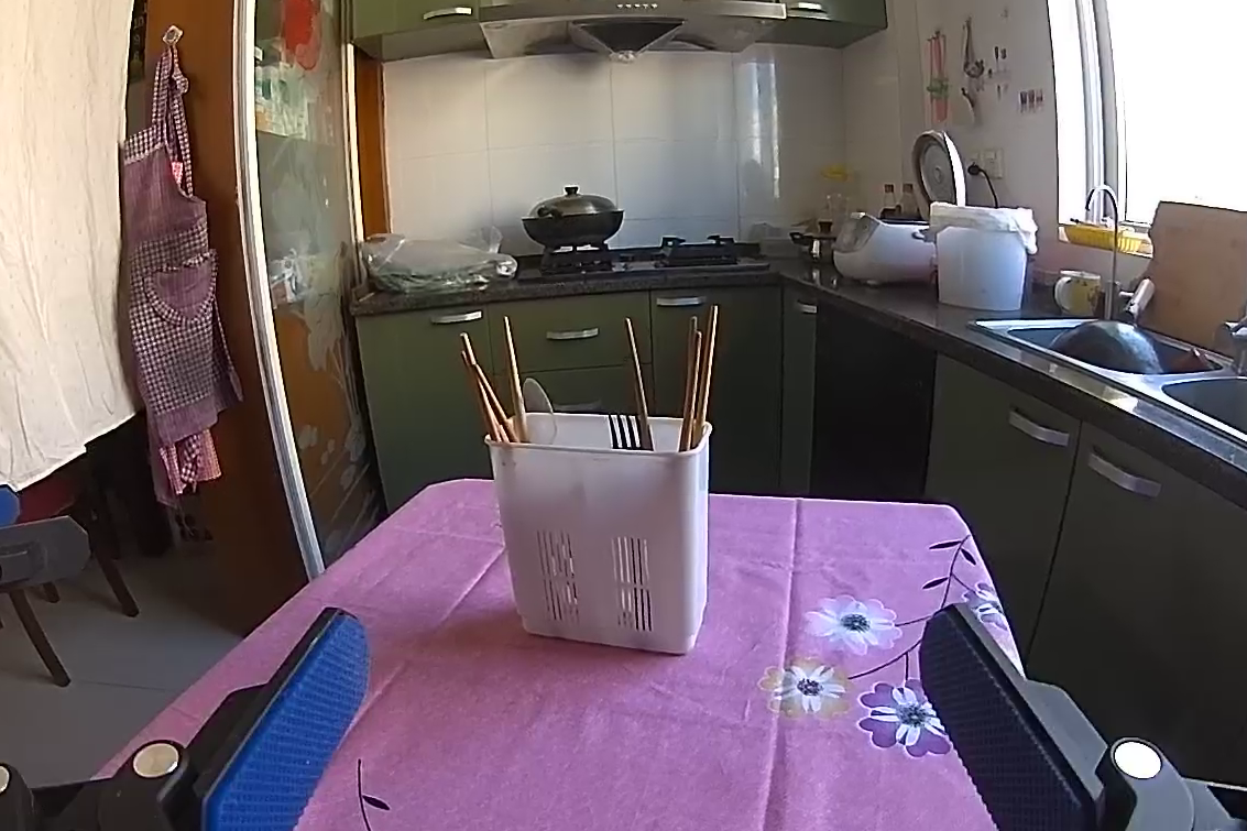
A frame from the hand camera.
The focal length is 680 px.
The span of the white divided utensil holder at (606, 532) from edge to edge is 140 mm.
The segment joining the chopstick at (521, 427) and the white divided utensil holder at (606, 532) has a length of 102 mm.
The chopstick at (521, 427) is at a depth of 481 mm.
